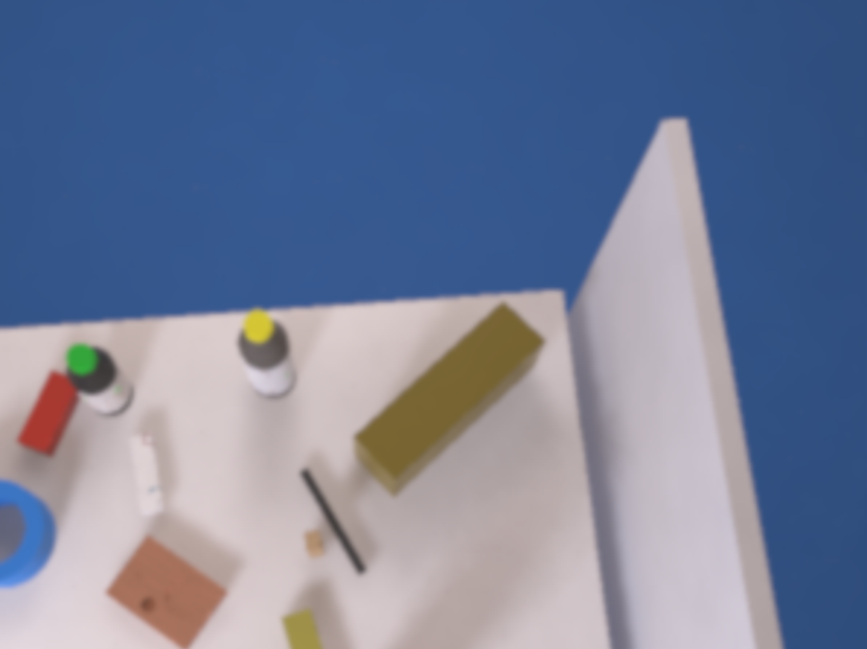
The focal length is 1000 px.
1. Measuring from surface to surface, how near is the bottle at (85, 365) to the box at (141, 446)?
3.7 centimetres
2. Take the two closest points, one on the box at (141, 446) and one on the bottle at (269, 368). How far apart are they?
13.0 centimetres
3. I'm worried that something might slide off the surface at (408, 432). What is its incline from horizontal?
0°
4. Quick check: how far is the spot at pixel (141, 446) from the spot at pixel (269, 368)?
19.0 centimetres
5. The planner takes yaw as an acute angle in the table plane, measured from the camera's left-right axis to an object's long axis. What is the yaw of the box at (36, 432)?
71°
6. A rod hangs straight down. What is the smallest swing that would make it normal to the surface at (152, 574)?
0°
